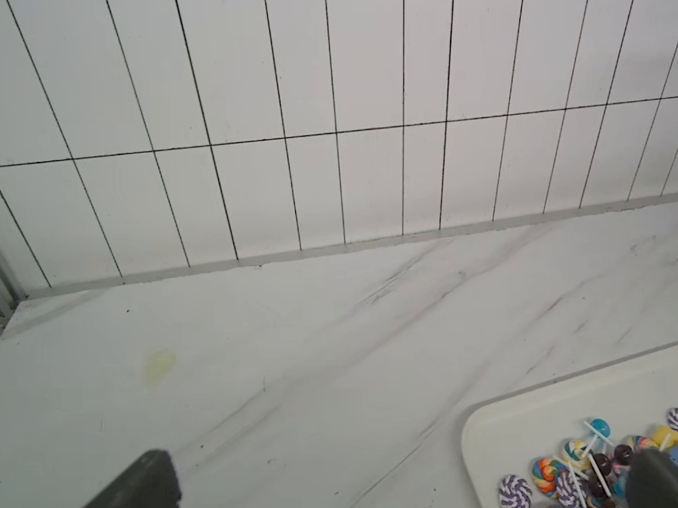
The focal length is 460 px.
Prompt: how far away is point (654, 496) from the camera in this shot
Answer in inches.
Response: Its depth is about 3.2 in.

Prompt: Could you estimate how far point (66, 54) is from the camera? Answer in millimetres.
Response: I'd say 442 mm.

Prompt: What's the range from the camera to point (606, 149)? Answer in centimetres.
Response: Close to 56.7 cm.

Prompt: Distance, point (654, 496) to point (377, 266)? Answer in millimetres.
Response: Close to 453 mm.

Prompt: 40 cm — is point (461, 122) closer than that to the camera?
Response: No

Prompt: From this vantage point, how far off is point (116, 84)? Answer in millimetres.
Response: Roughly 460 mm.

